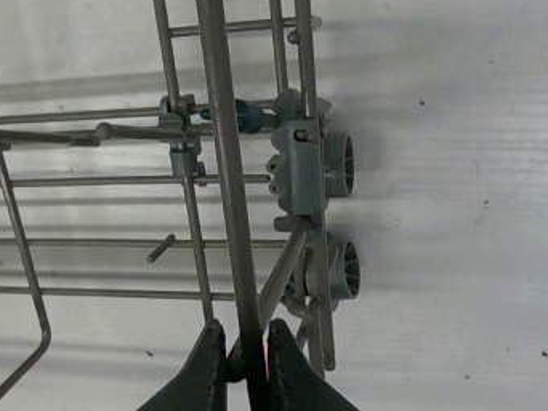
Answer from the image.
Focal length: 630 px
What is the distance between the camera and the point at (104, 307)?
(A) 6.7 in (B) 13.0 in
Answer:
(B)
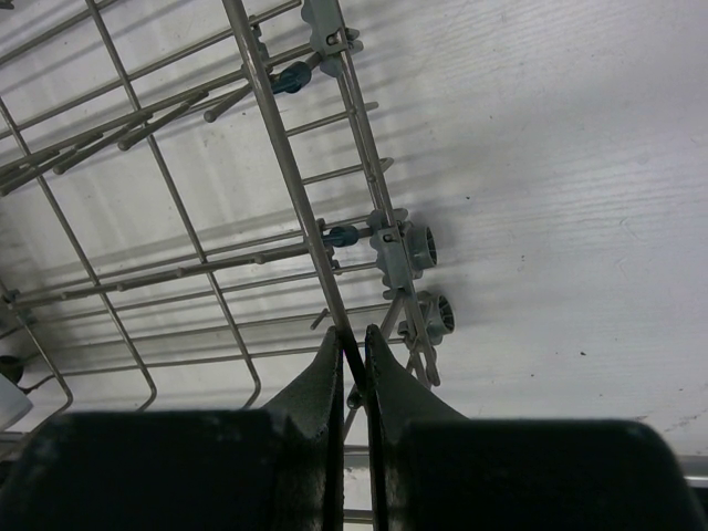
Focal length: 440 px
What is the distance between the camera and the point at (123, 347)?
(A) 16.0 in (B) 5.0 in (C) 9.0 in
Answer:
(A)
